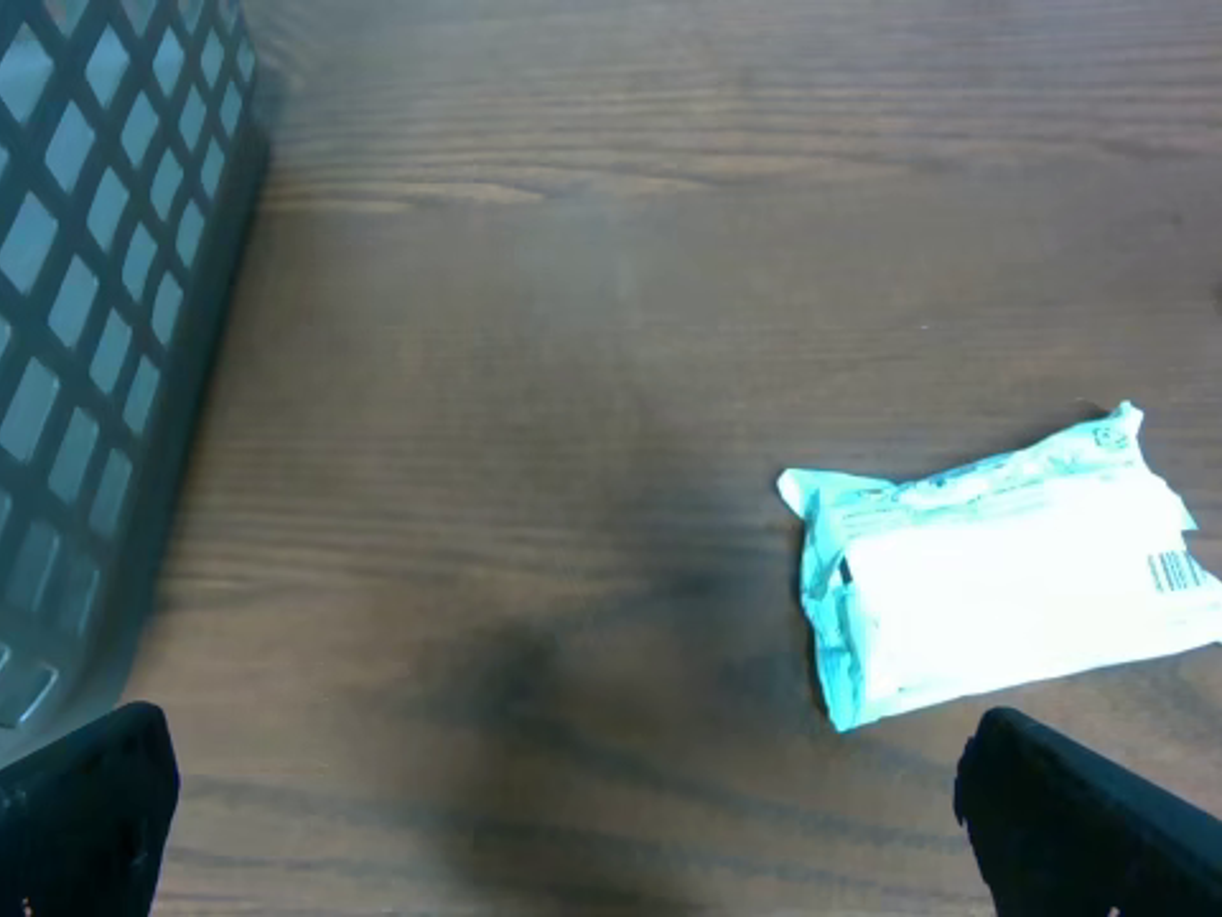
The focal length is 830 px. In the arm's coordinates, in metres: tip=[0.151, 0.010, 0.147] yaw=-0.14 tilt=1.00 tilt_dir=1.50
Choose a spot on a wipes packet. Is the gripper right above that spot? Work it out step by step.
Wipes packet: pixel (999, 574)
Spot straight below the gripper: (613, 874)
Gap right in the picture ≈ 0.115 m
Gap up in the picture ≈ 0.076 m
Picture right, in the arm's axes = (cos(yaw), sin(yaw)) = (cos(-0.14), sin(-0.14)) = (0.990, -0.140)
Picture up, in the arm's axes = (-sin(yaw), cos(yaw)) = (0.140, 0.990)
Move = gap right * picture right + gap up * picture up = 0.115 * (0.990, -0.140) + 0.076 * (0.140, 0.990) = (0.124, 0.059) m
Goal = tip + move = (0.151, 0.010) + (0.124, 0.059) = (0.275, 0.069) m
Distance to move = sqrt(0.124^2 + 0.059^2) = 0.137 m
Lined up (within 0.02 m)? 0.137 >= 0.02, so no
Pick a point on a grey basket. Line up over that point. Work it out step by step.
Grey basket: pixel (3, 149)
Spot straight below the gripper: (613, 874)
Gap right in the picture ≈ -0.139 m
Gap up in the picture ≈ 0.145 m
Picture right, in the arm's axes = (cos(yaw), sin(yaw)) = (cos(-0.14), sin(-0.14)) = (0.990, -0.140)
Picture up, in the arm's axes = (-sin(yaw), cos(yaw)) = (0.140, 0.990)
Move = gap right * picture right + gap up * picture up = -0.139 * (0.990, -0.140) + 0.145 * (0.140, 0.990) = (-0.117, 0.163) m
Goal = tip + move = (0.151, 0.010) + (-0.117, 0.163) = (0.034, 0.173) m
Distance to move = sqrt((-0.117)^2 + 0.163^2) = 0.201 m
Already lined up (within 0.02 m)? 0.201 >= 0.02, so no
